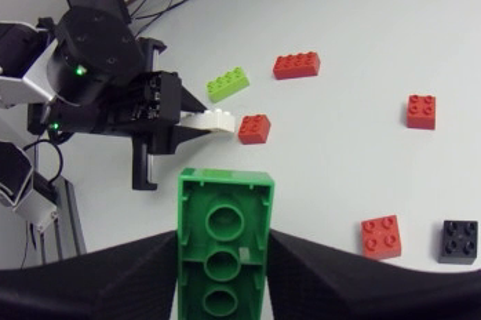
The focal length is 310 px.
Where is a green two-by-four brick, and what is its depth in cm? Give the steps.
Pixel: (230, 82)
Edge pixels: (208, 95), (244, 75)
Size in pixels = sqrt((244 - 208)^2 + (95 - 75)^2) = 41 px
True size: about 6.3 cm
Depth = focal length * true size / size in pixels = 310 * 6.3 / 41 = 47.6 cm
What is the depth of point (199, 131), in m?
0.36
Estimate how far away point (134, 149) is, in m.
0.31
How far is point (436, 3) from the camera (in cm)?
38.3
